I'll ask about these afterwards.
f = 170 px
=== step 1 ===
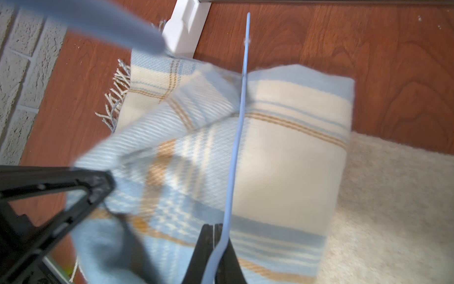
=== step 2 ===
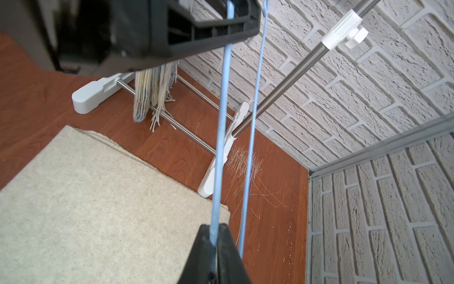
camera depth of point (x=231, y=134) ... 53 centimetres
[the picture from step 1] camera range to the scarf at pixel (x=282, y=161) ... 13 centimetres
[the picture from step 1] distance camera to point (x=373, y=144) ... 17 centimetres
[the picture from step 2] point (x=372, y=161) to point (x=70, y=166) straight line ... 85 centimetres
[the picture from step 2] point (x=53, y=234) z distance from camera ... 28 centimetres
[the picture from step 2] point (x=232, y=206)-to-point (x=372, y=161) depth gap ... 10 centimetres
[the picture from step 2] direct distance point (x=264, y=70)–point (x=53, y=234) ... 65 centimetres
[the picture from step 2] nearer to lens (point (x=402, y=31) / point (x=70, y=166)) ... point (x=70, y=166)
